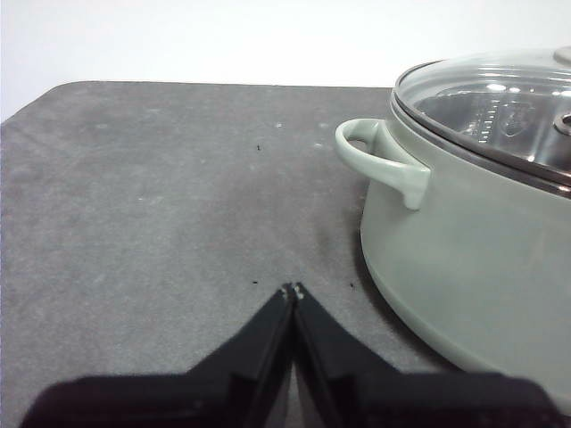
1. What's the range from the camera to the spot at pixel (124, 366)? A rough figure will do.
From the viewpoint of this photo, the spot at pixel (124, 366) is 24 centimeters away.
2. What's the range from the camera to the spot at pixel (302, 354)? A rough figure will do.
From the viewpoint of this photo, the spot at pixel (302, 354) is 10 centimeters away.
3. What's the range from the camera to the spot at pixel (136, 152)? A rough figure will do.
From the viewpoint of this photo, the spot at pixel (136, 152) is 49 centimeters away.
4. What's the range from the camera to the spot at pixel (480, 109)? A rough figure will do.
From the viewpoint of this photo, the spot at pixel (480, 109) is 32 centimeters away.
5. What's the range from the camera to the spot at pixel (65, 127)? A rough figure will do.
From the viewpoint of this photo, the spot at pixel (65, 127) is 54 centimeters away.
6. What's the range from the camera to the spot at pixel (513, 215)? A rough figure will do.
From the viewpoint of this photo, the spot at pixel (513, 215) is 18 centimeters away.
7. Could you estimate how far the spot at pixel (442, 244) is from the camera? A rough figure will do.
From the look of it, the spot at pixel (442, 244) is 21 centimeters from the camera.
